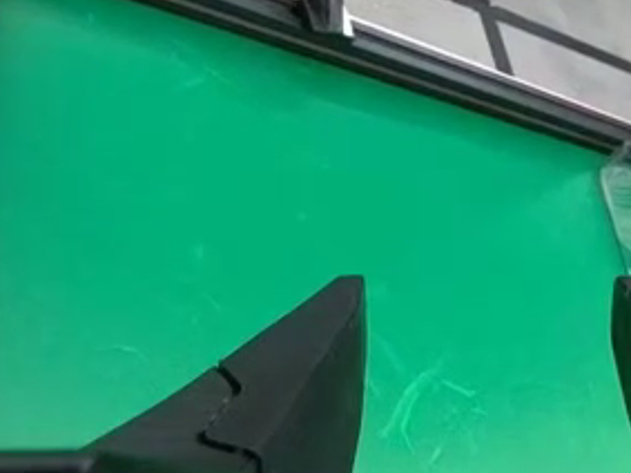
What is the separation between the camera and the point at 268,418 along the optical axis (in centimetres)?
6.7

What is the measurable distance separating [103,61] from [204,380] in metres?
0.25

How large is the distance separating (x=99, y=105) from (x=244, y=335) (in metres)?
0.10

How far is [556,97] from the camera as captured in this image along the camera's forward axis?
0.45 metres

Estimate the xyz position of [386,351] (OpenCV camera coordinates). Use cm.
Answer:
(3.1, 4.8, 30.4)

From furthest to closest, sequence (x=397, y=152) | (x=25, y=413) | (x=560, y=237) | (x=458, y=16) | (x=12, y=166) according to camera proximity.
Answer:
(x=458, y=16) → (x=560, y=237) → (x=397, y=152) → (x=12, y=166) → (x=25, y=413)

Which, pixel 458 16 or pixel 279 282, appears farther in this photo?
pixel 458 16

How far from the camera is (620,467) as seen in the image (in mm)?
338

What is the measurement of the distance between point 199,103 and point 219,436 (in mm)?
267

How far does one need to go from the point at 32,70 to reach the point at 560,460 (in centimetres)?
27.4

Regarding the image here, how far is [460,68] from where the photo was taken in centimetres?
40.9

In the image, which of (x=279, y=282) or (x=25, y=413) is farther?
(x=279, y=282)

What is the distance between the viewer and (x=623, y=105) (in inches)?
90.26

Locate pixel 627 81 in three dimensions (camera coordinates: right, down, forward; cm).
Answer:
(110.6, -54.8, 240.3)

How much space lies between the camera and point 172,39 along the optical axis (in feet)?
1.07

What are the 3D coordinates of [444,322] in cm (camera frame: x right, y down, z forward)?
(5.9, 3.9, 32.7)

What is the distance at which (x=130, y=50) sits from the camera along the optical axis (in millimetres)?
312

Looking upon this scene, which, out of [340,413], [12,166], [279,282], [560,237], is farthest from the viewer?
[560,237]

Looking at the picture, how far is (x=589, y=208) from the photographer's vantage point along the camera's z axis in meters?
0.43

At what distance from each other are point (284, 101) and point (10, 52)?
11.5cm

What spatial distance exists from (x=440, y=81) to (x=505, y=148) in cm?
5.7

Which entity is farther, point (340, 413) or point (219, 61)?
point (219, 61)

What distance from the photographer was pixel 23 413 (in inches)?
8.92
